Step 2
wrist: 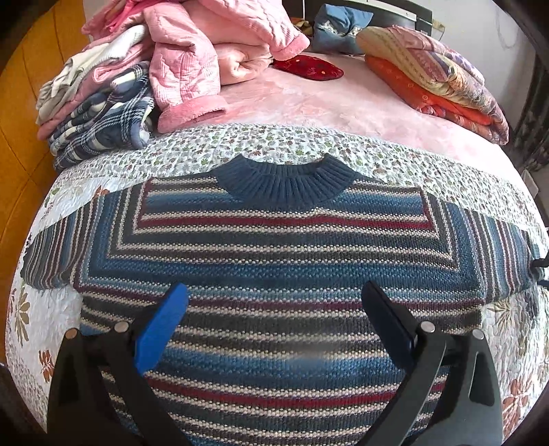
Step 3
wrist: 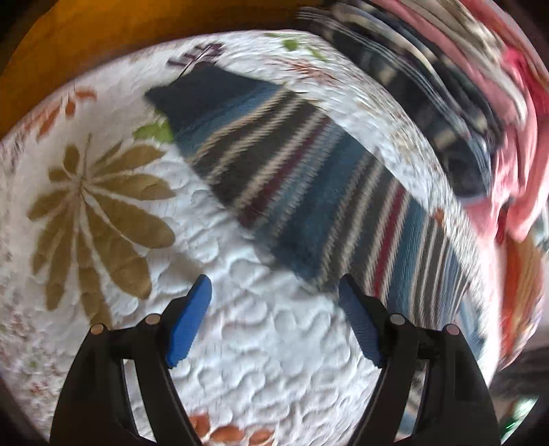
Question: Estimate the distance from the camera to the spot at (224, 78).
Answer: Around 17.6cm.

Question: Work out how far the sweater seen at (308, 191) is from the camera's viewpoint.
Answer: Estimated at 16.2cm.

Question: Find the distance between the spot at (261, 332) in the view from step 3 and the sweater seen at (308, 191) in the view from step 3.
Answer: That's roughly 10.9cm.

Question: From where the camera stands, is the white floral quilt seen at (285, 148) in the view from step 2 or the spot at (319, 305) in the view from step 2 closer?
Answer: The spot at (319, 305) in the view from step 2, I think.

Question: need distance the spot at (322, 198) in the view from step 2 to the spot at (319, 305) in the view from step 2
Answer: Around 13.2cm, point to point.

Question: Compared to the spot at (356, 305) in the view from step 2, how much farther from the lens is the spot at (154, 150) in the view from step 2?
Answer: The spot at (154, 150) in the view from step 2 sits 15.8cm further back.

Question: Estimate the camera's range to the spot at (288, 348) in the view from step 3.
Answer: About 12.9cm.

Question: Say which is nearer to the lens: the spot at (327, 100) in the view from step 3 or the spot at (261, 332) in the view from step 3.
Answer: Should be the spot at (261, 332) in the view from step 3.

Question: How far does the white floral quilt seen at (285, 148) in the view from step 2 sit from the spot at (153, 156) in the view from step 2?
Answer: Looks like 24.5cm.

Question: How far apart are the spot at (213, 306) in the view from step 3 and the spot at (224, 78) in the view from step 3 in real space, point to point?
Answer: Looks like 21.1cm.

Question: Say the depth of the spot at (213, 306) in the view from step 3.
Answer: 12.2cm, roughly.

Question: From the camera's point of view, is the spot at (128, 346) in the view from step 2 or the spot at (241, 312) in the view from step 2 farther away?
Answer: The farther one is the spot at (241, 312) in the view from step 2.

